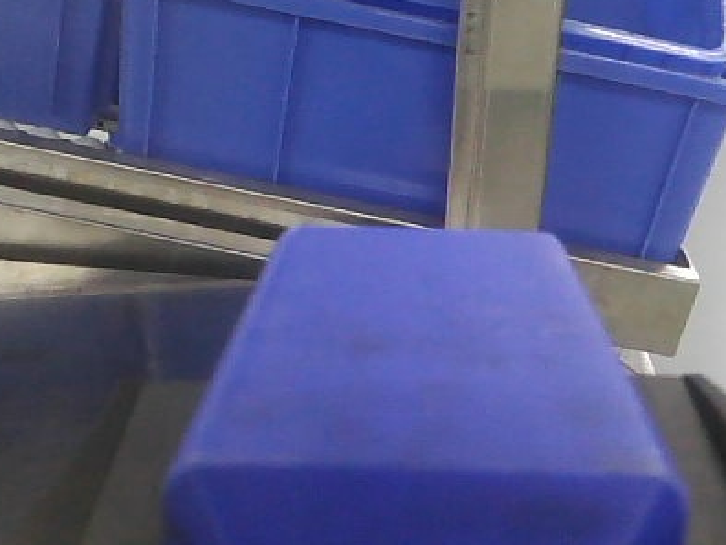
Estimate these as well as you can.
Query: What's the distance from my viewpoint to the point at (54, 186)?
Result: around 27.1 inches
Query: I need the actual distance from the point at (332, 59) to the point at (618, 382), not the on-screen one.
Result: around 23.1 inches
Query: farther from camera: the point at (241, 221) or the point at (215, 511)?
Result: the point at (241, 221)
Query: 5 inches — is the point at (351, 498) closer than that to the camera?
Result: yes
Query: Distance between the point at (54, 186) and the point at (241, 221) please
Result: around 5.5 inches
